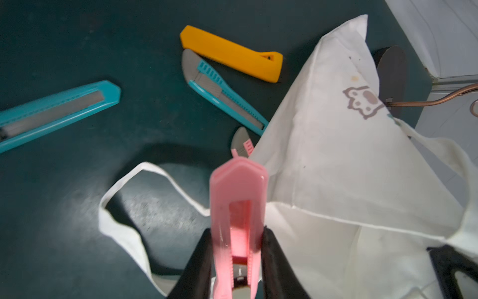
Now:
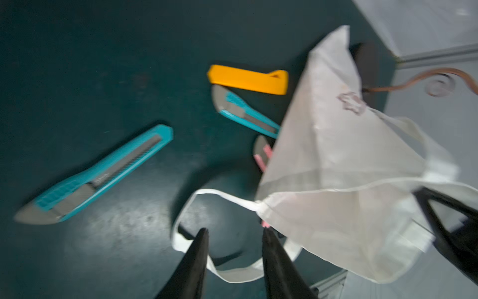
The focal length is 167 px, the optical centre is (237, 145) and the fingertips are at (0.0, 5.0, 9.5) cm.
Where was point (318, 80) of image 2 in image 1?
[322, 66]
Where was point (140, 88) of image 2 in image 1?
[88, 32]
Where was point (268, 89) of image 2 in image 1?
[257, 72]
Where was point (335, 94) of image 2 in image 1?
[341, 87]
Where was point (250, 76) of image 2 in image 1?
[234, 50]
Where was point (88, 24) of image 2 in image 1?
out of view
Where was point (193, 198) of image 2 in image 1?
[133, 173]
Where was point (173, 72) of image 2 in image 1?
[136, 23]
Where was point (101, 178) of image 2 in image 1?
[16, 127]
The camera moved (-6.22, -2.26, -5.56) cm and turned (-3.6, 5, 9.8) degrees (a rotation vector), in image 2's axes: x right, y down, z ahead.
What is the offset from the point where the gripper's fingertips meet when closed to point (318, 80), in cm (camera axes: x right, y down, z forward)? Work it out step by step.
Same point in image 1: (322, 66)
Lens distortion: small
Corrected for the turn = (322, 66) rotated by (3.6, -5, -9.8) degrees = (292, 44)
Disparity in y = 44 - 80 = -36 px
Pixels from centre = 44 - 145 = -101 px
Depth = (focal length · move down - pixels from centre · move ahead) / disparity = (167 · (-2.26) - (-101) · (-5.56)) / (-36) = (-377.42 - 561.56) / (-36) = -938.98 / (-36) = 26.1 cm
Right of the camera ≈ 12.7 cm
Down from the camera ≈ -9.5 cm
Offset = (right, down, depth) - fingertips = (12.7, -9.5, 26.1) - (0.0, 5.0, 9.5) = (12.7, -14.5, 16.6) cm
Between the fingers? no
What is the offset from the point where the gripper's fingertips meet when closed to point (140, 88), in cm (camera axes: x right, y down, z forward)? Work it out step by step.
Same point in image 1: (88, 32)
Lens distortion: small
Corrected for the turn = (88, 32) rotated by (3.6, -5, -9.8) degrees = (31, 37)
Disparity in x = 31 - 140 = -109 px
Pixels from centre = 31 - 237 = -206 px
Depth = (focal length · move right - pixels from centre · move ahead) / disparity = (167 · (-6.22) - (-206) · (-5.56)) / (-109) = (-1038.74 - 1145.36) / (-109) = -2184.1 / (-109) = 20.0 cm
Right of the camera ≈ -11.6 cm
Down from the camera ≈ -6.4 cm
Offset = (right, down, depth) - fingertips = (-11.6, -6.4, 20.0) - (0.0, 5.0, 9.5) = (-11.6, -11.4, 10.5) cm
Between the fingers? no
